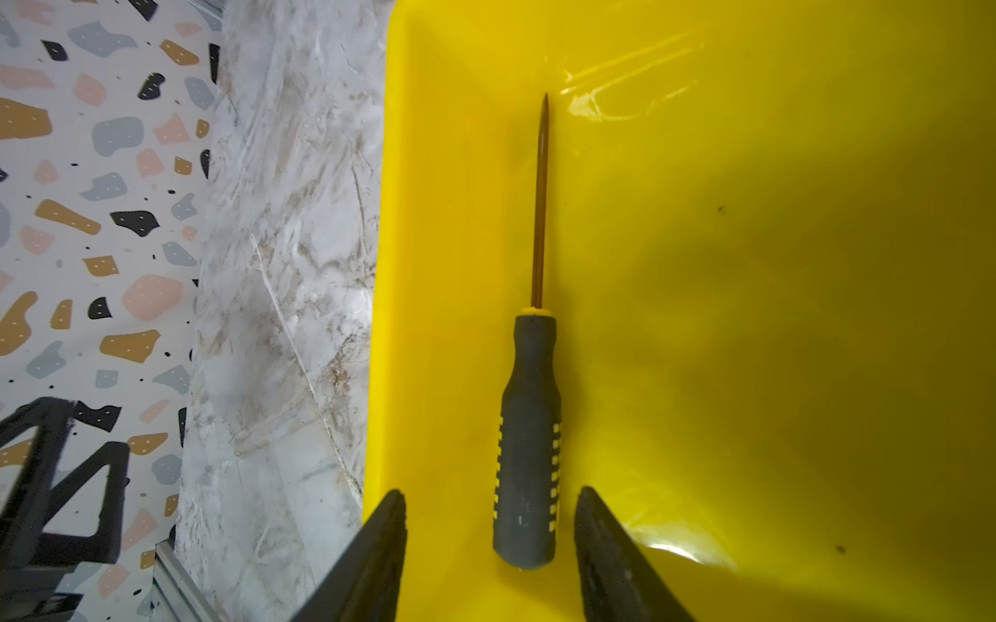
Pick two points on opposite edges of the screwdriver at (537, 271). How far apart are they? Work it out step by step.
Real span ≈ 18.4 cm
Endpoints: (522, 569), (547, 97)
Span in pixels = √((547 - 522)² + (569 - 97)²) = 473 px
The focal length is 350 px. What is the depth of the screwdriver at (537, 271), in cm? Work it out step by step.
Distance from the camera = focal length × real span / span in pixels = 350 × 18.4 / 473 = 13.6 cm
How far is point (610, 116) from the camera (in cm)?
15.0
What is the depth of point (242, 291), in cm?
36.6
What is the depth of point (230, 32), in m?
0.444
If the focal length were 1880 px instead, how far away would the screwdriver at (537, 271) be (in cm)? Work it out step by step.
Distance from the camera = focal length × real span / span in pixels = 1880 × 18.4 / 473 = 73.1 cm
